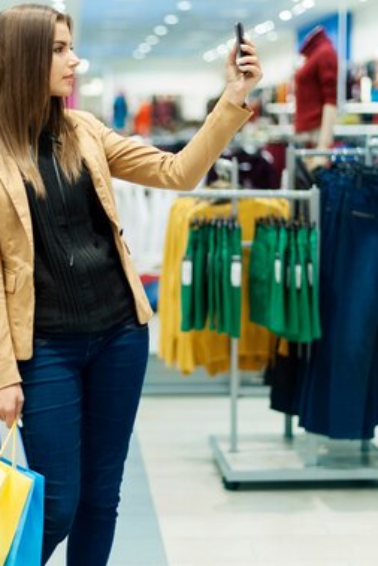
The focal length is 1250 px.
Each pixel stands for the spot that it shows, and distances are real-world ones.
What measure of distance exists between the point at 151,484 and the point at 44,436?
2158 mm

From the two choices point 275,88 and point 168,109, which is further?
point 168,109

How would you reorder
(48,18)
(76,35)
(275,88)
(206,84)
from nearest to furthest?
(48,18), (275,88), (76,35), (206,84)

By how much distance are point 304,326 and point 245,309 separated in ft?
1.60

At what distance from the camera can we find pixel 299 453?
498 cm

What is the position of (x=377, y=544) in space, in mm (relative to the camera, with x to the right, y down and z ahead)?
(604, 840, 4030)

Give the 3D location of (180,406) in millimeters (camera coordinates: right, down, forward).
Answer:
(-43, 594, 5984)

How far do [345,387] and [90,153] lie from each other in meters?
1.98

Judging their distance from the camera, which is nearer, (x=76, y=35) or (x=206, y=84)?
(x=76, y=35)

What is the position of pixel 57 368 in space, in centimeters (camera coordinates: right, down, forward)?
(-27, 18, 257)

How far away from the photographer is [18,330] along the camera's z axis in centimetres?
255

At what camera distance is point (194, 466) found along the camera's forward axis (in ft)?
16.1

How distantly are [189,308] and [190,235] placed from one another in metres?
0.26

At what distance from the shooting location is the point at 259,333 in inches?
195

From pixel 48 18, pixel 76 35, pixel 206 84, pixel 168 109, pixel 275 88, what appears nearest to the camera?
pixel 48 18

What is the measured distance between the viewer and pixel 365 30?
2271cm

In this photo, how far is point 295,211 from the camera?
501cm

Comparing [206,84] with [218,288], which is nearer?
[218,288]

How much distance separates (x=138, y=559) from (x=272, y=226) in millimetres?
1325

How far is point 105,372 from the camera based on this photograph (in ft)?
8.65

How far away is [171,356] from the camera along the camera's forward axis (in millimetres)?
5208

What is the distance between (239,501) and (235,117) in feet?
7.06

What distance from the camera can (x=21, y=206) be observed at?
252cm
